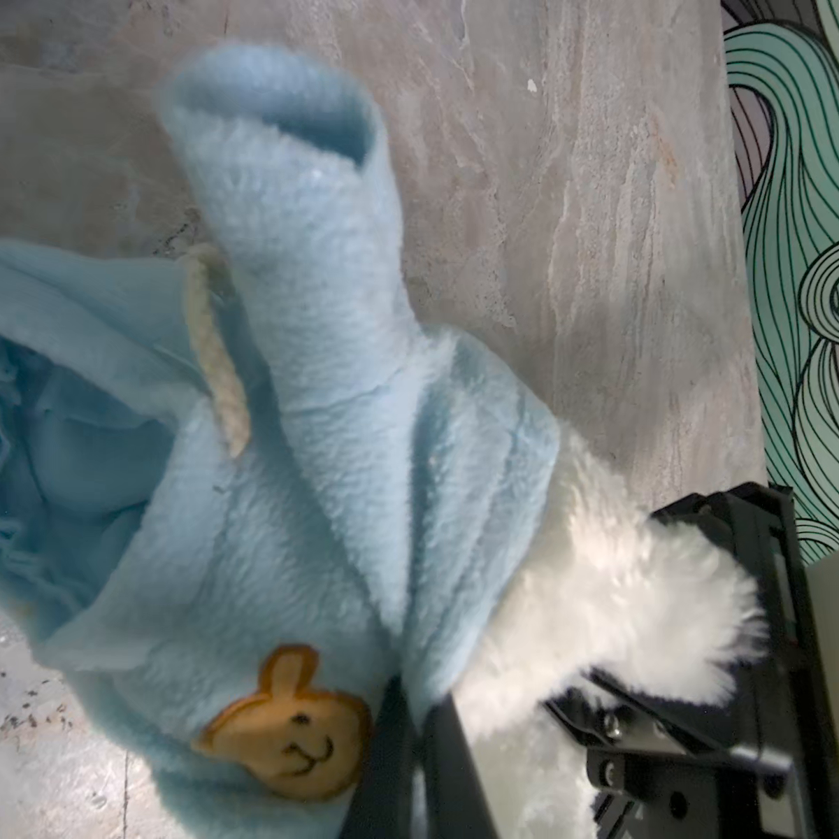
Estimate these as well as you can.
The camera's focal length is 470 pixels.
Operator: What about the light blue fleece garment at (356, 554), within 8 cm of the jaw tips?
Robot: yes
